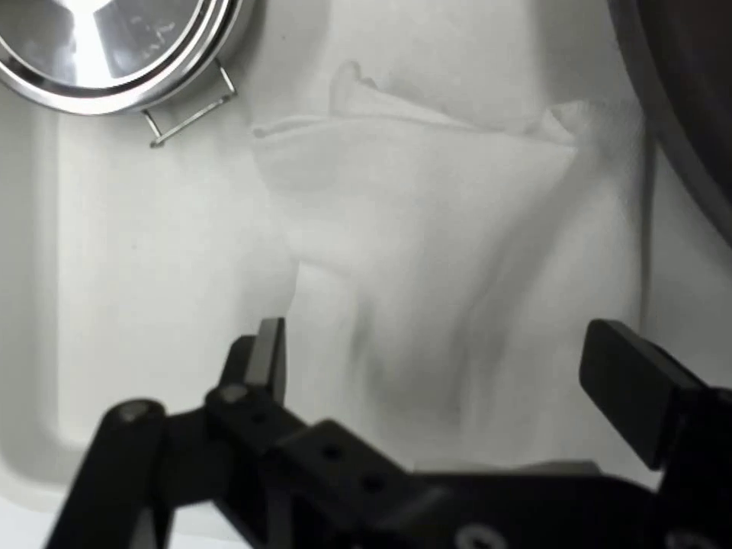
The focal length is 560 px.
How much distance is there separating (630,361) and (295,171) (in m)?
0.111

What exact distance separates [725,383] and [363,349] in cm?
13.7

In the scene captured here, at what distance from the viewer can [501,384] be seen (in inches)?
8.00

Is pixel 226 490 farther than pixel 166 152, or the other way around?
pixel 166 152

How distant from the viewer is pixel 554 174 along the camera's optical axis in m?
0.182

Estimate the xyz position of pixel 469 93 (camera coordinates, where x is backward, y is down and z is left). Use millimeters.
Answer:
(-214, -68, -38)

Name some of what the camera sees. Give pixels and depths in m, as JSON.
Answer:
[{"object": "towel", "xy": [433, 194], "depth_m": 0.180}]

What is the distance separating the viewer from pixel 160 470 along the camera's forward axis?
3.79 inches

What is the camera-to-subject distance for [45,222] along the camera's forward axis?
23.4 cm

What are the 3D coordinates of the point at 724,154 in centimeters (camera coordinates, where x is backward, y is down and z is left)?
(-19.7, -4.0, -12.0)

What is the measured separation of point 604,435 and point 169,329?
6.93 inches

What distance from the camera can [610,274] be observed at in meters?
0.193

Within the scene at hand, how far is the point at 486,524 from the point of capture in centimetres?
7.7

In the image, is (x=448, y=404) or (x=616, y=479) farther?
(x=448, y=404)

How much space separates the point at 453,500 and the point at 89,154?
0.214m

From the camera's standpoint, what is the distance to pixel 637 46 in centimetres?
14.9

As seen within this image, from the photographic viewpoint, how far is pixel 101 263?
23.8 centimetres
